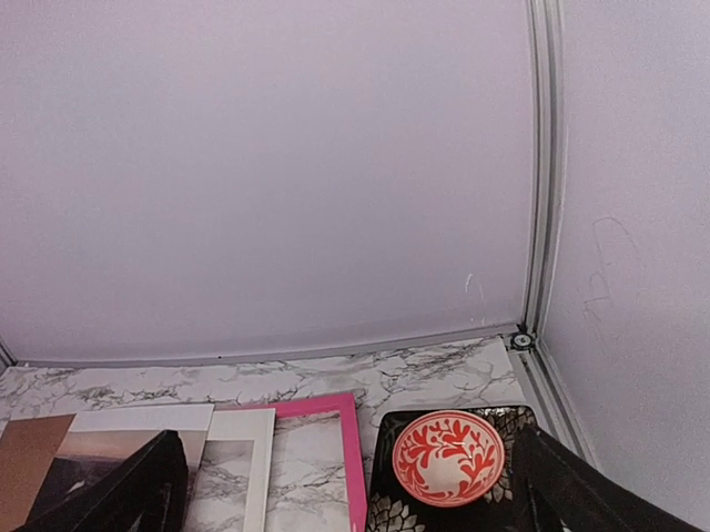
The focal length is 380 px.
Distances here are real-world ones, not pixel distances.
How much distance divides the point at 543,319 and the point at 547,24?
1.423ft

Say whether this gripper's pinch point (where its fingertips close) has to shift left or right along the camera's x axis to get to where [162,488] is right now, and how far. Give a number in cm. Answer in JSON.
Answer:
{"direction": "left", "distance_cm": 4.8}

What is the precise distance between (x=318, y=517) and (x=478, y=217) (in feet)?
1.417

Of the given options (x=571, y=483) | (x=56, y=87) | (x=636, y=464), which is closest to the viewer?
(x=571, y=483)

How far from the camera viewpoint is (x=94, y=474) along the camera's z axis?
0.419 metres

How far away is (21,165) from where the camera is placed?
1.545ft

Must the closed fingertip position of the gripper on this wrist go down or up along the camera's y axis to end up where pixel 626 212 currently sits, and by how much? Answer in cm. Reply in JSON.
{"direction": "up", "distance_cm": 10.3}

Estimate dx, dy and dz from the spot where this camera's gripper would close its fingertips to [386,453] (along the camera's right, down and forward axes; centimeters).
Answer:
(4.6, 16.8, 31.0)

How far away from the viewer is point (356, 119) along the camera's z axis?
1.466 ft

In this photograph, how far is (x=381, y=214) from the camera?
0.509 m

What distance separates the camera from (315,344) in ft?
2.030

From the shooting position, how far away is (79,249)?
0.549 m

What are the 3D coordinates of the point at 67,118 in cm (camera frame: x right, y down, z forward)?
(-41.6, -21.7, 43.8)

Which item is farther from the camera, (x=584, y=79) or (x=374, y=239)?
(x=374, y=239)

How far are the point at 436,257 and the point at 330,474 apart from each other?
0.327 m

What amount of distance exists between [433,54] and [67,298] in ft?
2.433

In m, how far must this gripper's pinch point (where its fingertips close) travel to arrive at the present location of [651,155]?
0.347

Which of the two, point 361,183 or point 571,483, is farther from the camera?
point 361,183

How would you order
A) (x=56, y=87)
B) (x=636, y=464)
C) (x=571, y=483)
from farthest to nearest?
(x=56, y=87), (x=636, y=464), (x=571, y=483)

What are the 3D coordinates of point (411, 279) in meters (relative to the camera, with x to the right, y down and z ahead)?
(0.096, 0.024, 0.559)

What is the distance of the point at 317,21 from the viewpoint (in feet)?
1.270

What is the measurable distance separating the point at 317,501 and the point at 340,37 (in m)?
0.540

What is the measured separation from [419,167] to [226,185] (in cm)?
25.7

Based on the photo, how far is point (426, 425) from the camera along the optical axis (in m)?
0.388

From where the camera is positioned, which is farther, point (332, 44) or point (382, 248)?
point (382, 248)

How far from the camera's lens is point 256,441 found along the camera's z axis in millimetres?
465

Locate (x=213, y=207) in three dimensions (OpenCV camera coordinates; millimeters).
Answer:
(-184, -77, 510)
